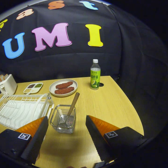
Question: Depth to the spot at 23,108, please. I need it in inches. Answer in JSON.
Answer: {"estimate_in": 13.1}

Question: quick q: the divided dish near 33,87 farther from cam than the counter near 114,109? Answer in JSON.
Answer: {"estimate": true}

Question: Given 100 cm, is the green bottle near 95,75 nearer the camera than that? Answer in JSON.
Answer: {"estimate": true}

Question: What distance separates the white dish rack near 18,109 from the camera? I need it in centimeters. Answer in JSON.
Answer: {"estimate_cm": 31.6}

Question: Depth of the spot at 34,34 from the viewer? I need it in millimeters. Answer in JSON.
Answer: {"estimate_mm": 454}

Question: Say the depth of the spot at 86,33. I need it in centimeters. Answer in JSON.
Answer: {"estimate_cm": 57.4}

